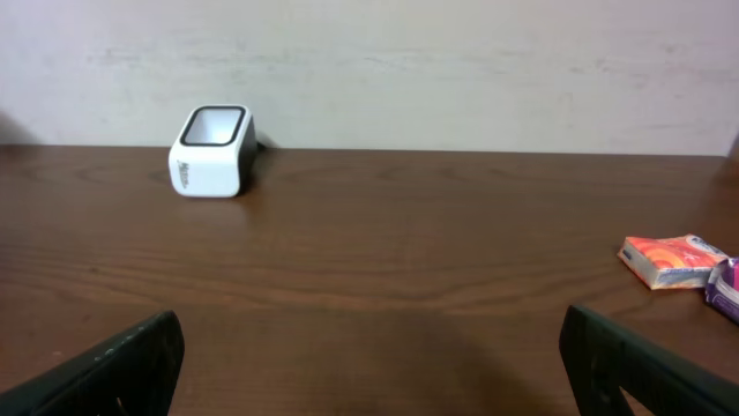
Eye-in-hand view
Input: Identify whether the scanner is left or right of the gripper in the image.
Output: left
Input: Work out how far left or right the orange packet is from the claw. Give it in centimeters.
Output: right: 27
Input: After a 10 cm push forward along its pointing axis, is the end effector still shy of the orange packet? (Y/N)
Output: Y
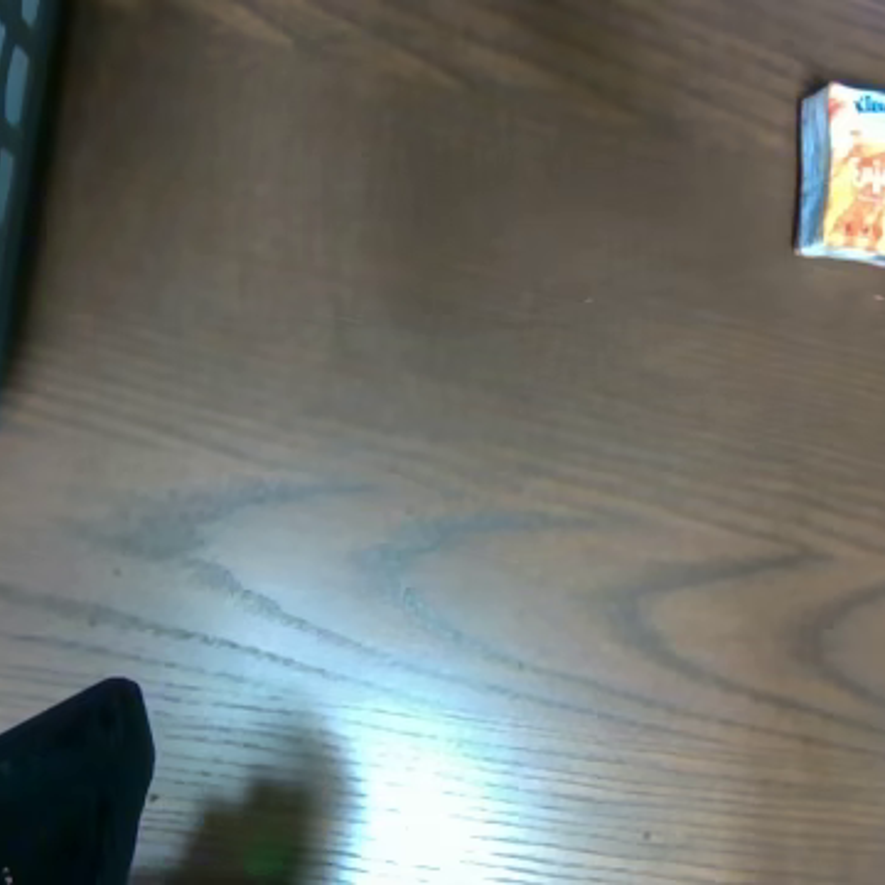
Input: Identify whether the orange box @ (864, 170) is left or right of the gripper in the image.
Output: right
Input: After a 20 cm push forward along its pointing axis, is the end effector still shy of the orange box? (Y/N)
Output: Y
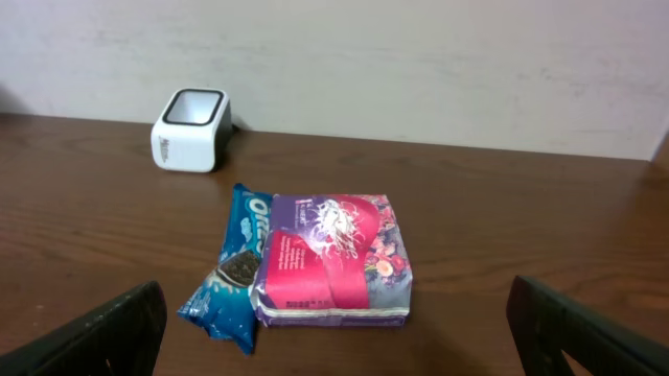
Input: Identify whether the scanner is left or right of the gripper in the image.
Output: left
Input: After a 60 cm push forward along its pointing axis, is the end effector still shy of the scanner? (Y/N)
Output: N
